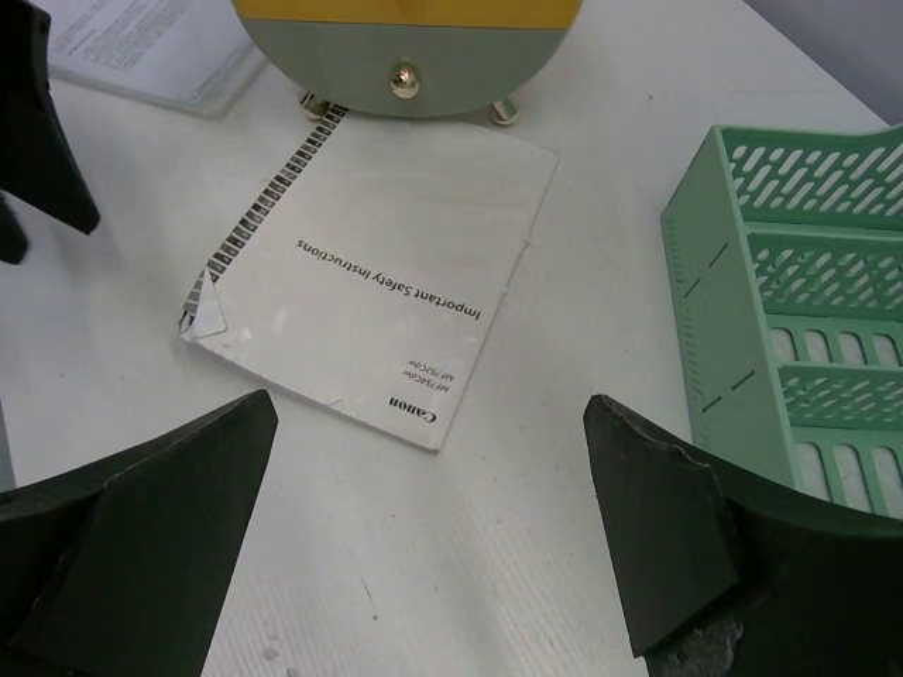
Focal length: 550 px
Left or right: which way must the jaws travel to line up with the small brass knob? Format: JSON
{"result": "left"}
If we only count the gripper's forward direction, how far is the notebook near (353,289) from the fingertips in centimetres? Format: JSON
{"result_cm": 18.0}
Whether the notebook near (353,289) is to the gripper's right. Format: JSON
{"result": false}
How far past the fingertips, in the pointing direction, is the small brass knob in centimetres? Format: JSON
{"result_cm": 30.6}
